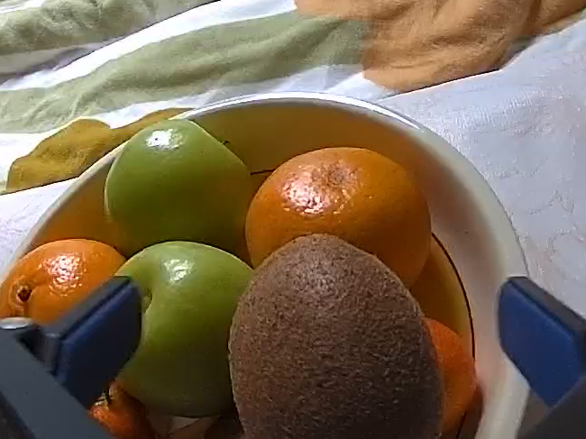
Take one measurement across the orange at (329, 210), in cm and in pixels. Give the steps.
Real size ≈ 5.6 cm
Edges: (251, 200), (430, 223)
Size in the image = √((430 - 251)² + (223 - 200)²) = 180 px
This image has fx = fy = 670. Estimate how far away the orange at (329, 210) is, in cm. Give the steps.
Distance from the camera = focal length · real size / size in the image = 670 · 5.6 / 180 = 20.8 cm
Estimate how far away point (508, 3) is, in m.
0.54
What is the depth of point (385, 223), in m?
0.20
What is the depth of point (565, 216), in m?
0.23
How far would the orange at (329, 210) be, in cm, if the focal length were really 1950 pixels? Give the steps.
Distance from the camera = focal length · real size / size in the image = 1950 · 5.6 / 180 = 60.7 cm
